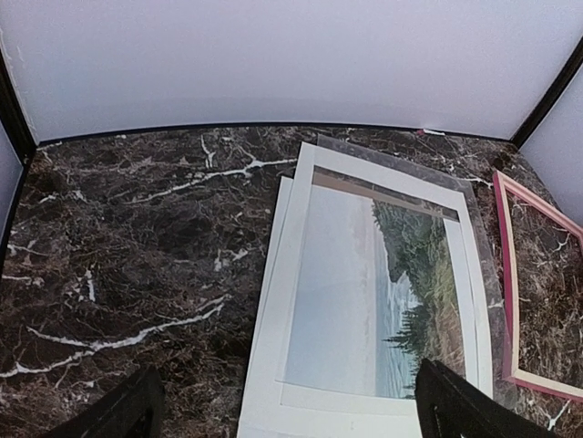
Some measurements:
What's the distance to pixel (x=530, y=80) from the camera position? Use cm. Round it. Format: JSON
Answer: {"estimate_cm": 56}
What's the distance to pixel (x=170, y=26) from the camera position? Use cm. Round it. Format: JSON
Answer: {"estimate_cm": 35}
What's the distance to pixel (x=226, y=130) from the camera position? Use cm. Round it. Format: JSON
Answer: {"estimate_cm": 48}
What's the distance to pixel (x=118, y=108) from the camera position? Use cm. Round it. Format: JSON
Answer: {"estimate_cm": 42}
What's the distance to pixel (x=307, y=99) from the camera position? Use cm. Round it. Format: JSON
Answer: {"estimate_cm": 50}
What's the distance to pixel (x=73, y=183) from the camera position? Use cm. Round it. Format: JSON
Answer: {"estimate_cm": 36}
